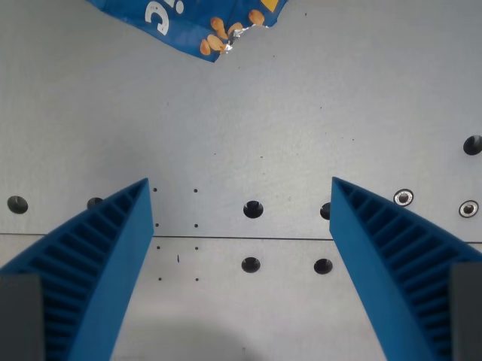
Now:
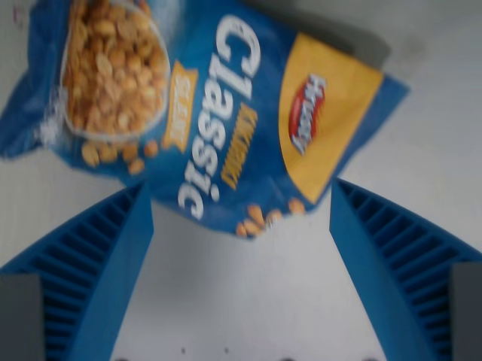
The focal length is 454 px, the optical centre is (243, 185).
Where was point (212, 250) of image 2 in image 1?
[181, 84]
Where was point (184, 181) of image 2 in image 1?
out of view
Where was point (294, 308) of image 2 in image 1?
[259, 149]
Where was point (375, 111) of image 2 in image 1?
out of view
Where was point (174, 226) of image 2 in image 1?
[144, 56]
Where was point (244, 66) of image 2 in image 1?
out of view
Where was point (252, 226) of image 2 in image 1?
[215, 42]
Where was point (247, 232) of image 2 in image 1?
[211, 50]
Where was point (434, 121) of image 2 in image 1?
out of view
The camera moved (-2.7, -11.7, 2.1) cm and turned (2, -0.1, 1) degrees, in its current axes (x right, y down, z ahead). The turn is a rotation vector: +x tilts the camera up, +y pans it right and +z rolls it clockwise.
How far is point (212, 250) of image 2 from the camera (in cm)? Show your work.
Same point in image 1: (181, 84)
Lens distortion: small
Corrected for the turn = (181, 84) rotated by (-2, 0.1, -1) degrees = (181, 102)
Shift in y = 102 − 250 = -148 px
Pixels from centre = 102 − 185 = -83 px
Depth = (focal length × move down − pixels from centre × move ahead) / shift = (454 × (-11.7) − (-83) × 2.1) / (-148) = (-5311.8 − (-174.3)) / (-148) = -5137.5 / (-148) = 34.7 cm
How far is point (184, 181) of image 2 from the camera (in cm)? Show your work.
Same point in image 1: out of view, so can't triangulate
Depth ≈ 30.6 cm
